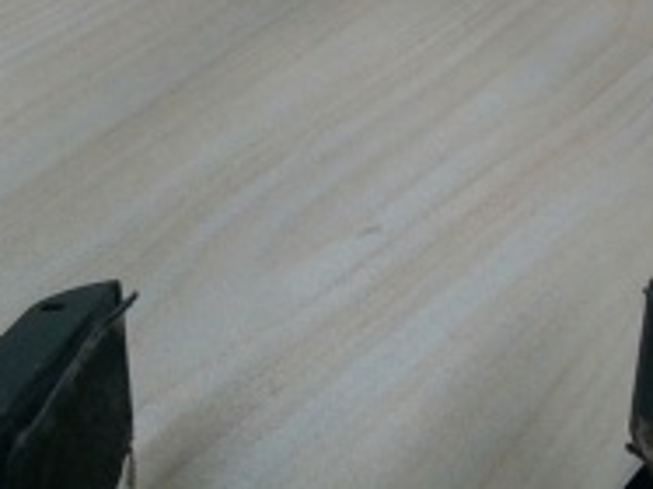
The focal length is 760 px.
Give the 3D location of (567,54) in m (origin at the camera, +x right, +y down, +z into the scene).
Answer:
(0.052, -0.041, 0.166)

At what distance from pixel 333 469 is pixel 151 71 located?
3.56 inches

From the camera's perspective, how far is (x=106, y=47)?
0.533 feet

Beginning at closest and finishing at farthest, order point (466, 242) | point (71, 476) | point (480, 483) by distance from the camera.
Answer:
point (71, 476) < point (480, 483) < point (466, 242)

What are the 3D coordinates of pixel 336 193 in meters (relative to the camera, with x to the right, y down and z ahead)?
(0.002, -0.009, 0.144)

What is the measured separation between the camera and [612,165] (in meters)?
0.150

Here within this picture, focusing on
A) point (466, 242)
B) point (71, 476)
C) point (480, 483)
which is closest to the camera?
point (71, 476)

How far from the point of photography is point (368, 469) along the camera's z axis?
11.7 cm

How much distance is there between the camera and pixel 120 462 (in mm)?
110

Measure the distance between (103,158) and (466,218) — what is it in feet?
0.231

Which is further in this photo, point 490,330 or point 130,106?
point 130,106

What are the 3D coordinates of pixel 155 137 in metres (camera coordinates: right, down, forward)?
(-0.034, -0.021, 0.150)

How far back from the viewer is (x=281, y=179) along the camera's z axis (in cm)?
14.6

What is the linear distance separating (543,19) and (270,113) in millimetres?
66

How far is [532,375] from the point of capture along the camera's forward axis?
0.415 feet

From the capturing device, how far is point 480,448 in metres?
0.119

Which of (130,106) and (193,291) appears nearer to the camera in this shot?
(193,291)

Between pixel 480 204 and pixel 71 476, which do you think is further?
pixel 480 204

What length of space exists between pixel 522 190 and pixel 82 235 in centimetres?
8.3

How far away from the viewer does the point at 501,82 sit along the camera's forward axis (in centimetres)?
16.1

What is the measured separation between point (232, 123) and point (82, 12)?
46 millimetres

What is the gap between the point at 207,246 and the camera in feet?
0.451

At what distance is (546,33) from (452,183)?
0.048 meters
